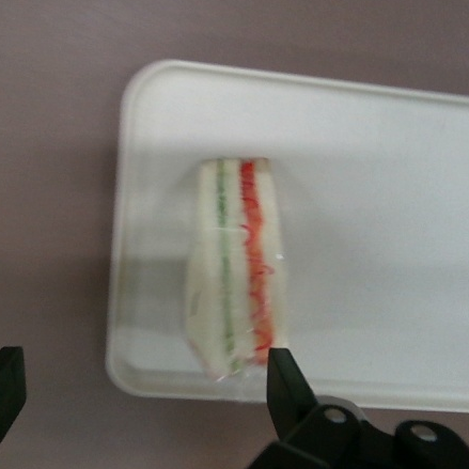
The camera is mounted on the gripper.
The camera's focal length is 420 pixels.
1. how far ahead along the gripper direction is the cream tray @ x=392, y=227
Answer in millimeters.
161 mm along the approach axis.
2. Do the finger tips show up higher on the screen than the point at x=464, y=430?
Yes.
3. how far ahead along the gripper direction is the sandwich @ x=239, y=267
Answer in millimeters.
87 mm along the approach axis.
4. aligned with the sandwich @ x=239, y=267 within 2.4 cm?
no
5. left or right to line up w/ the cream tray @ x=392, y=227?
That's right.
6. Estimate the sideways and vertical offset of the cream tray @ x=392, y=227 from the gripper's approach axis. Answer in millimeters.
Move 178 mm right and 21 mm up.
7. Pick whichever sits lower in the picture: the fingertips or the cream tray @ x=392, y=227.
In the picture, the fingertips appear lower than the cream tray @ x=392, y=227.
